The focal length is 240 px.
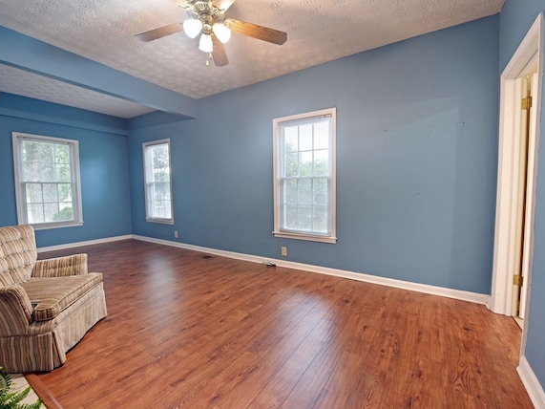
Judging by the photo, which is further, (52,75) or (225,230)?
(225,230)

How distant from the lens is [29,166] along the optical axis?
189 inches

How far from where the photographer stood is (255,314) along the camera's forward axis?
7.71 feet

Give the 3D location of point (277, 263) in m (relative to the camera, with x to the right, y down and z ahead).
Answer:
(0.08, 0.90, 3.77)

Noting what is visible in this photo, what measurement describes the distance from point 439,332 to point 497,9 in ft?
9.55

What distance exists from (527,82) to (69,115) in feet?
22.9

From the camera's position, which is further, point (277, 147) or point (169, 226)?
point (169, 226)

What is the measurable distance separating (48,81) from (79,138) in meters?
1.74

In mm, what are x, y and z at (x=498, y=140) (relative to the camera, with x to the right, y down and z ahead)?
(2111, -592, 2188)

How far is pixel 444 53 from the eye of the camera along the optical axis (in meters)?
2.45

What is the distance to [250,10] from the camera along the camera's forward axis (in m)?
2.23

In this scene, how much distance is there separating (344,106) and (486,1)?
4.89ft

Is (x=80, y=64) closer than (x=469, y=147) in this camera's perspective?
No

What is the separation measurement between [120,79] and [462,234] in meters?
4.65

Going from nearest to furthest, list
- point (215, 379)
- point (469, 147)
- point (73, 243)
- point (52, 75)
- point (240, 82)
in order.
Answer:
point (215, 379) < point (469, 147) < point (52, 75) < point (240, 82) < point (73, 243)

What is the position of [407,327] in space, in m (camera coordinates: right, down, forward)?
(1.15, 1.05, 2.04)

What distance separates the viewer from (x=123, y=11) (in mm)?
2277

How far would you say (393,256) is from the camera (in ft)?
9.30

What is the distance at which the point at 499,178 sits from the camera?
7.04 feet

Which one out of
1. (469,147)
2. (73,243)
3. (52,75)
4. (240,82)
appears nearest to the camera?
(469,147)

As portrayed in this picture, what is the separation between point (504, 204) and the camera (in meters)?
2.11

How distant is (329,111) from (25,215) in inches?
225

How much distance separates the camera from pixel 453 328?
1991 millimetres
